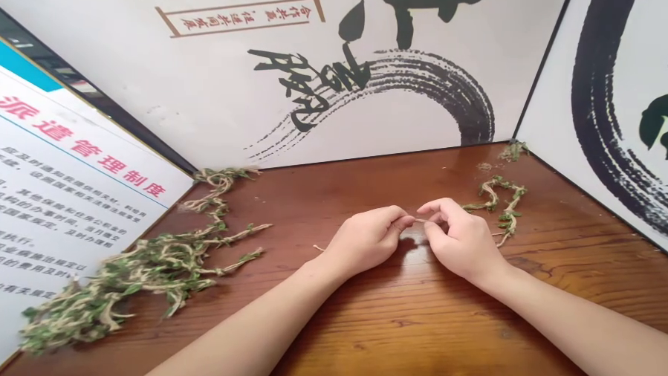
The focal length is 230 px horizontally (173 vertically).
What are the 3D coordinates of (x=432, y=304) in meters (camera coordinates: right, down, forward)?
(0.105, 0.172, 0.220)

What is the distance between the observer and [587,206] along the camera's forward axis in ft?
0.88

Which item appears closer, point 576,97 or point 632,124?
point 632,124

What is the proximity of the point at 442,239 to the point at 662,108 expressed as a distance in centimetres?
30.6

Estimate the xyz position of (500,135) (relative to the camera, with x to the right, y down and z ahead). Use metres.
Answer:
(0.369, -0.163, 0.474)

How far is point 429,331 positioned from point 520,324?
0.310 feet

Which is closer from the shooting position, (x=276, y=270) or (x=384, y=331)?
(x=384, y=331)

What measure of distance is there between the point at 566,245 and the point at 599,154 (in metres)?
0.19

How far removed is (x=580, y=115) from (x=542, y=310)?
373mm

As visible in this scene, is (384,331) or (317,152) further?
(317,152)

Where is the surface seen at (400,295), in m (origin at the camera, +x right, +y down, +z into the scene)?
(0.074, 0.165, 0.243)

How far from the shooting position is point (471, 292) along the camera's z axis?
21.7 centimetres

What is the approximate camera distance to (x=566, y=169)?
326mm

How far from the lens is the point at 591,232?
23.0 cm

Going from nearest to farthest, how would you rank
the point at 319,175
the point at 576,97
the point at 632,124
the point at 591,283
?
1. the point at 591,283
2. the point at 632,124
3. the point at 576,97
4. the point at 319,175

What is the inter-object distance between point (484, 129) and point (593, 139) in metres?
0.21

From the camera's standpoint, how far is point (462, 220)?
0.732 feet

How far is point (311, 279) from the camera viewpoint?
245 mm

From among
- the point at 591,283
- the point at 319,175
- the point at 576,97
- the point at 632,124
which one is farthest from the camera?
the point at 319,175

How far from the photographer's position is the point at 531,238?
249 millimetres

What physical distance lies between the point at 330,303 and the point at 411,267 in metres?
0.11

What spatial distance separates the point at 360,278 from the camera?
28.3 centimetres

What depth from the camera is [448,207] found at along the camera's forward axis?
24.3 cm
